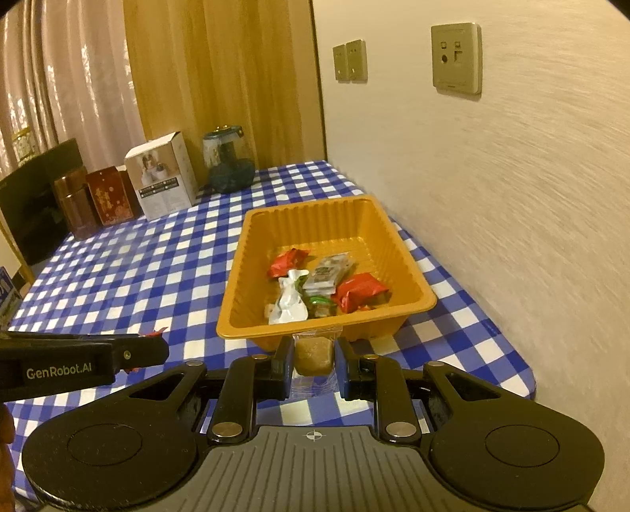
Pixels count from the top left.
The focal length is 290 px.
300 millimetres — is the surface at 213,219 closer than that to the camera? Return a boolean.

false

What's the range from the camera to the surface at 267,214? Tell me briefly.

I'd estimate 479 millimetres.

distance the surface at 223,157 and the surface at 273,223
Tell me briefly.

I'd say 310 millimetres.

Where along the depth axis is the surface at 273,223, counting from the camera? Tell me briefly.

The surface at 273,223 sits about 485 millimetres away.

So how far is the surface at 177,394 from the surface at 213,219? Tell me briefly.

Best guess: 598 millimetres.

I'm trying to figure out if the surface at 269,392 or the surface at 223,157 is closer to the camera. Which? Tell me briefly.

It's the surface at 269,392.

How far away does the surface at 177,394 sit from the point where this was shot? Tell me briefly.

Close to 66 millimetres.

